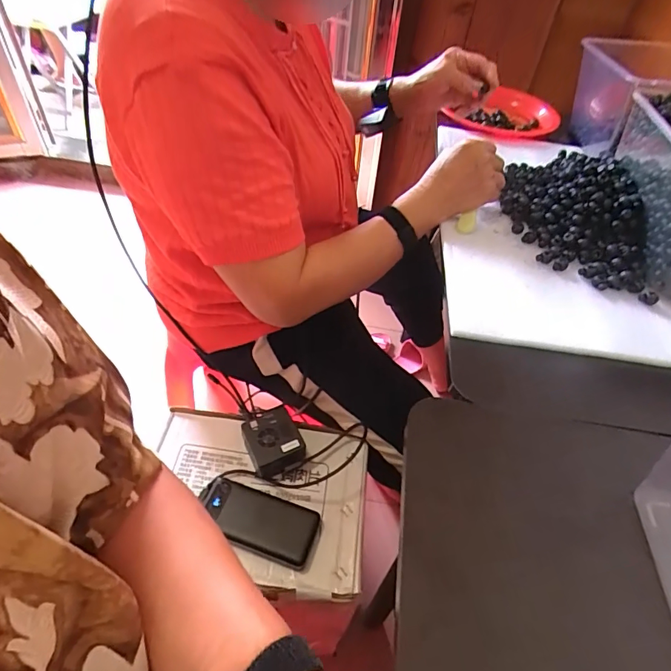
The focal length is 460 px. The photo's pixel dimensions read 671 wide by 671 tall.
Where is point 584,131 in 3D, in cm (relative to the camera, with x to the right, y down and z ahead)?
(46.4, -38.0, 84.8)

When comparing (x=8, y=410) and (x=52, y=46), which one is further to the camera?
(x=52, y=46)

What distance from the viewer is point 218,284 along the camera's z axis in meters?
0.634

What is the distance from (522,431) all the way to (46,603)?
370mm

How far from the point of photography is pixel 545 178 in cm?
67.9

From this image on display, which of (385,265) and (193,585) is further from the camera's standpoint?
(385,265)

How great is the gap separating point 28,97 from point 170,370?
1473 mm

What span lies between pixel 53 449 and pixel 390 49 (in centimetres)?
177.3

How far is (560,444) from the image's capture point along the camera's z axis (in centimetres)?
41.3

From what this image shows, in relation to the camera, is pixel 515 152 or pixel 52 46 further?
pixel 52 46

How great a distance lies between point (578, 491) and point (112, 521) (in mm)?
354

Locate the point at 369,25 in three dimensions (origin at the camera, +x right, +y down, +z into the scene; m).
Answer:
(0.103, -0.950, 1.397)

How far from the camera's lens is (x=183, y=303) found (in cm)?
66.9

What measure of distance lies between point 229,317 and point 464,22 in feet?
4.293

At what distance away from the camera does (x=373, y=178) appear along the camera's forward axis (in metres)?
1.605

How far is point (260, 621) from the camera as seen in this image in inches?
9.39

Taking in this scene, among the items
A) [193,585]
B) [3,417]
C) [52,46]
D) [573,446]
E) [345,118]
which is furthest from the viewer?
[52,46]

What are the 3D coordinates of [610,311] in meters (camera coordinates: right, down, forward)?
(0.314, -0.027, 0.520)

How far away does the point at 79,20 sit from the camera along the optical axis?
74.16 inches

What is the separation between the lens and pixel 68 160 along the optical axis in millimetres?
1866

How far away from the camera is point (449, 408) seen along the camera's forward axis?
1.341 feet

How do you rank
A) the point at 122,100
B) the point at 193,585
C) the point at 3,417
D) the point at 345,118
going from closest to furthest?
1. the point at 3,417
2. the point at 193,585
3. the point at 122,100
4. the point at 345,118

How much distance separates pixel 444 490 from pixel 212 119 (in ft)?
1.286
